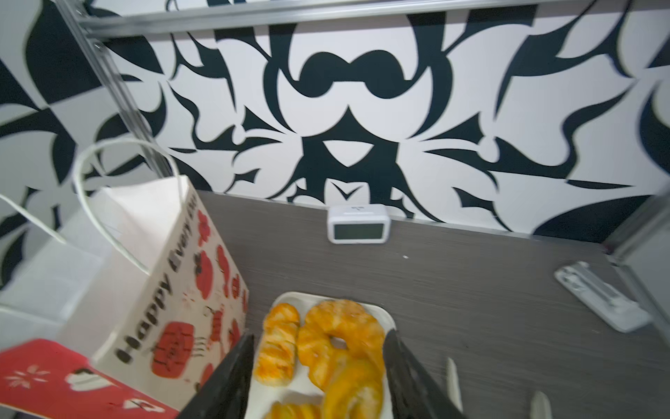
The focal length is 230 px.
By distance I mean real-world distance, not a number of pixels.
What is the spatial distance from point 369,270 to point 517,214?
0.37 metres

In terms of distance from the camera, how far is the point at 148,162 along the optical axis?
72.7 cm

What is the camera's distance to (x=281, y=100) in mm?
531

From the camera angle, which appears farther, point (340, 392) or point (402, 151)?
point (402, 151)

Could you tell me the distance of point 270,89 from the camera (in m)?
0.52

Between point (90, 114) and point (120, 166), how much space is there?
0.13 m

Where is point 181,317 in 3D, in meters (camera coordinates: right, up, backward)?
(-0.137, -0.098, -0.233)

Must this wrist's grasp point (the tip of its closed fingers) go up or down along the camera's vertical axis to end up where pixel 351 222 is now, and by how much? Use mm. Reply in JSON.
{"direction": "up", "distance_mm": 29}

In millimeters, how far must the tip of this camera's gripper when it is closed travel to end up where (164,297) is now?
181

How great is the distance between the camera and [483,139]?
0.47 meters

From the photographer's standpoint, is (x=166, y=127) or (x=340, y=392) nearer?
(x=340, y=392)

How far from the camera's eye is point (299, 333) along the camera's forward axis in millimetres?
378

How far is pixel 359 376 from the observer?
0.29 meters

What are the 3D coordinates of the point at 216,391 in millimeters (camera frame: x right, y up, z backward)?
(-27, -44, -62)

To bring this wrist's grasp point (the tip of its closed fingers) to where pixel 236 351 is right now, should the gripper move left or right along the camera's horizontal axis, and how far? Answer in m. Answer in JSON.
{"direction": "left", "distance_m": 0.026}

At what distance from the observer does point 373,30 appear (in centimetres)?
41.0

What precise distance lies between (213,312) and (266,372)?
10.63 inches

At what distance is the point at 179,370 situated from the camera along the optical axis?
224 millimetres

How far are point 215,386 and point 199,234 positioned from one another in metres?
0.26

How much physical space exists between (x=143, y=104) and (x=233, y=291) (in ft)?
1.88

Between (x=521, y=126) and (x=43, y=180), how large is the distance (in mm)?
987

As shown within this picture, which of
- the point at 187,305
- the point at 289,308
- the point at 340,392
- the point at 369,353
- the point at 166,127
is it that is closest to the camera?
the point at 187,305

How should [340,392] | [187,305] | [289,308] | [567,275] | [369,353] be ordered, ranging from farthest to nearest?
[567,275]
[289,308]
[369,353]
[340,392]
[187,305]

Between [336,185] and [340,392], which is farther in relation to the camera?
[336,185]

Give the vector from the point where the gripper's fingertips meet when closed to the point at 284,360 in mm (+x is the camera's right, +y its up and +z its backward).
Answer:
(-51, -154, -251)

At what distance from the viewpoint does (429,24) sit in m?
0.38

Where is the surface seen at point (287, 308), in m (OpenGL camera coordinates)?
(-0.055, -0.152, -0.399)
